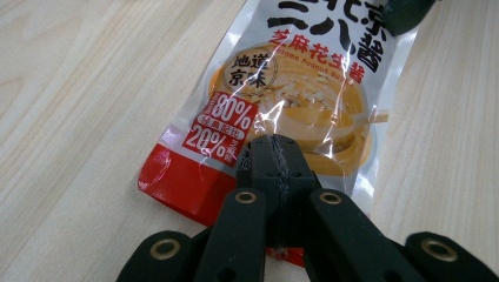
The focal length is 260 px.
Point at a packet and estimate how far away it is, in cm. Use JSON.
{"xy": [298, 81], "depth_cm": 11.0}
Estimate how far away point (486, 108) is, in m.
0.141
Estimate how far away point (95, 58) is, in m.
0.123
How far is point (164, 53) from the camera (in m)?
0.129
